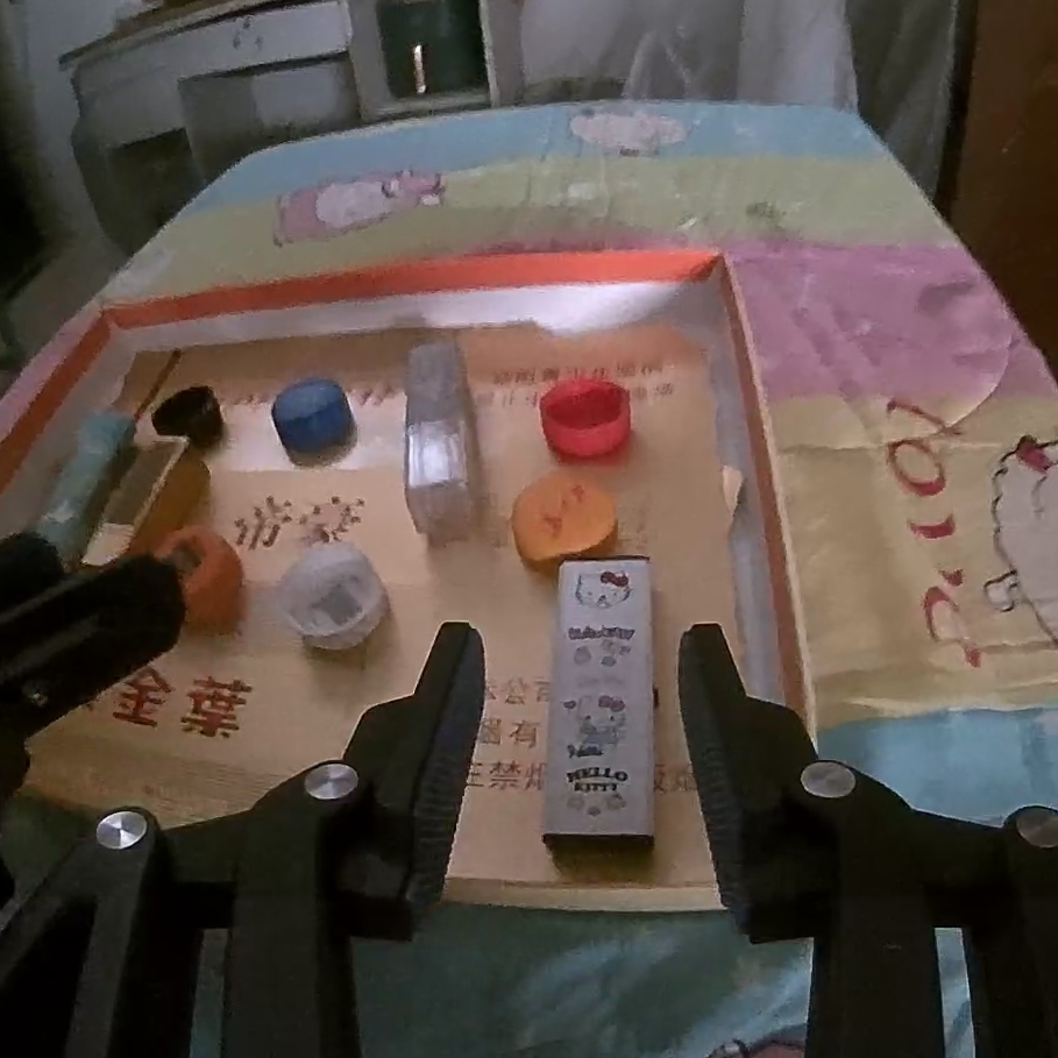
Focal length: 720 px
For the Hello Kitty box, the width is 2.5 centimeters.
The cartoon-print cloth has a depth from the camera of 25.2 centimeters.
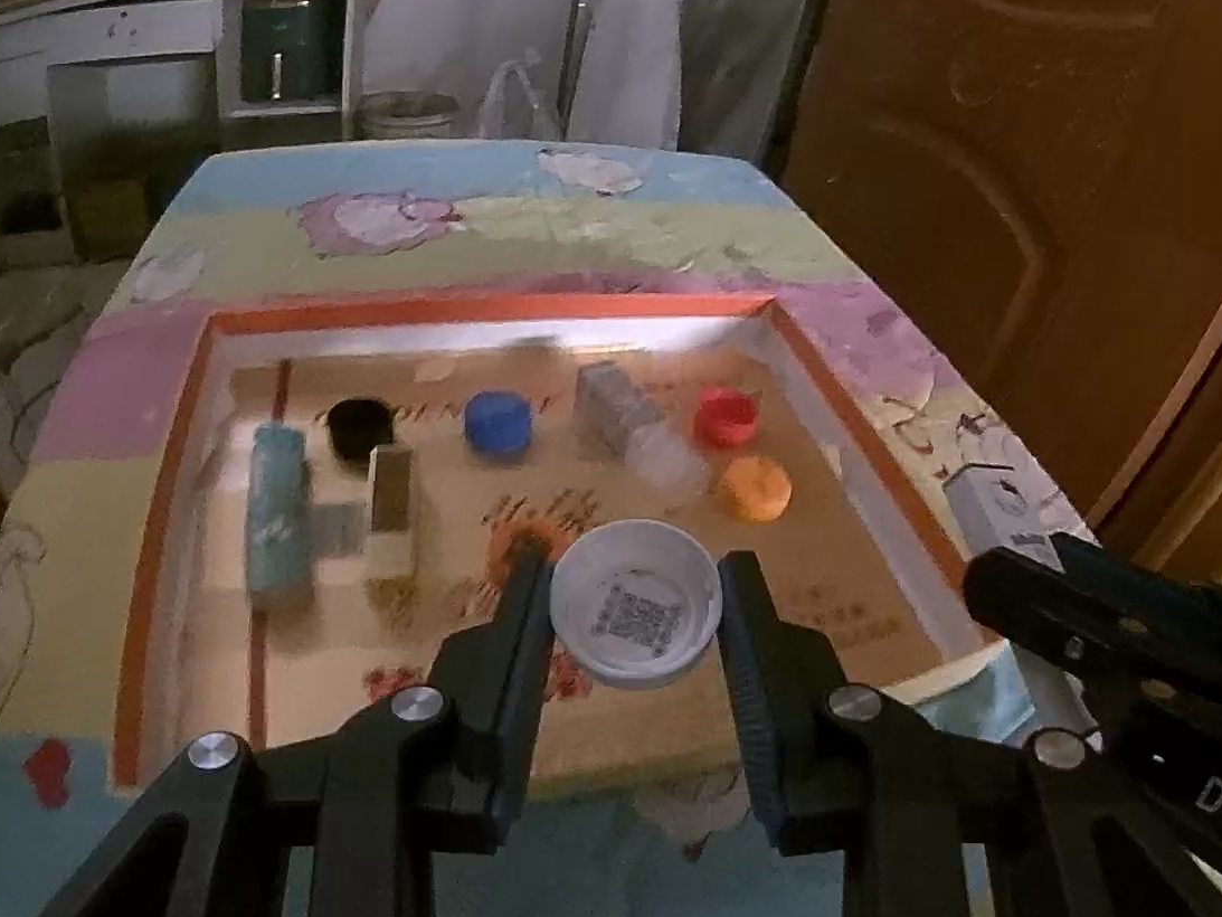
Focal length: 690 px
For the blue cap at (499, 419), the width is 3.0 centimeters.
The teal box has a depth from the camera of 22.6 centimeters.
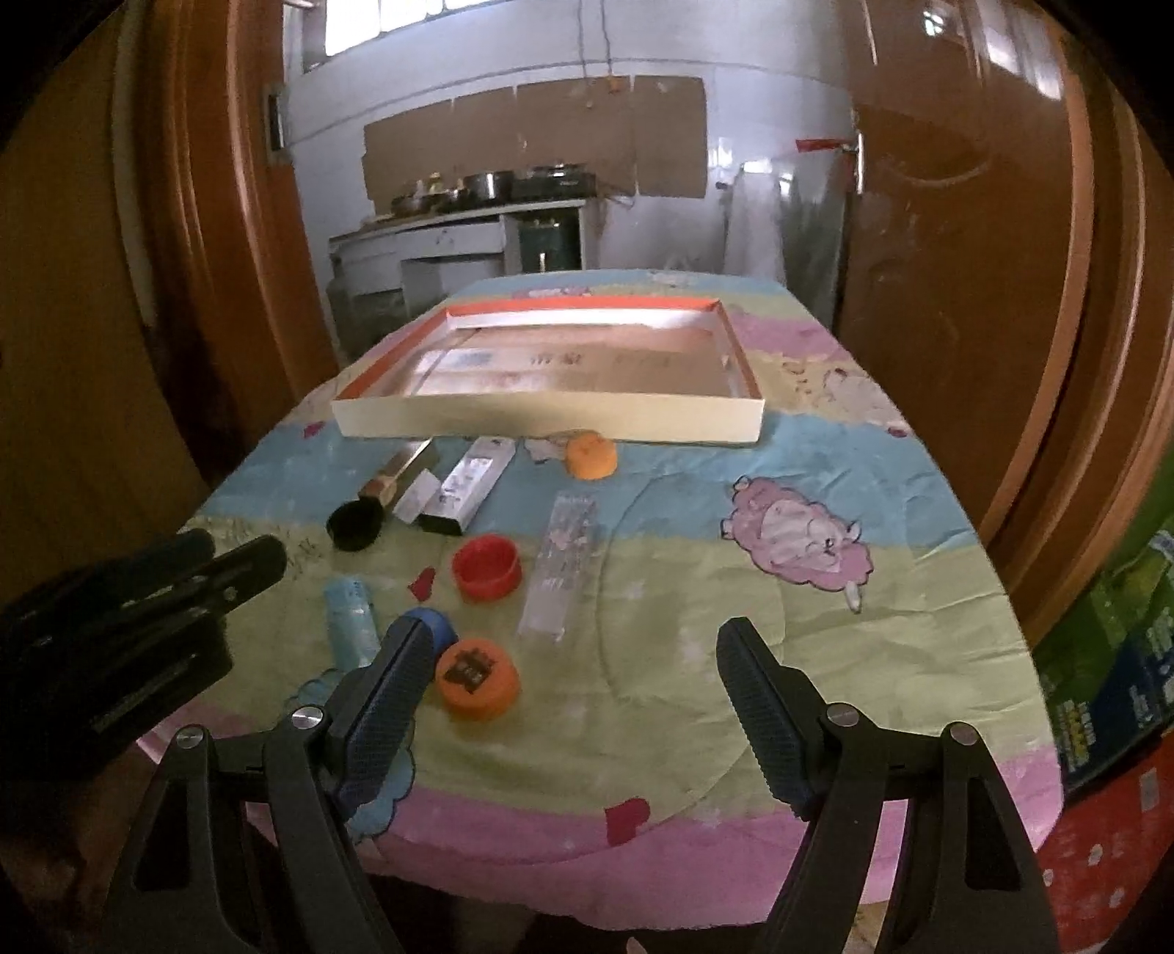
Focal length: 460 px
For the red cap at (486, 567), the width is 3.1 centimeters.
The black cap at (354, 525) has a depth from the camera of 22.3 centimeters.
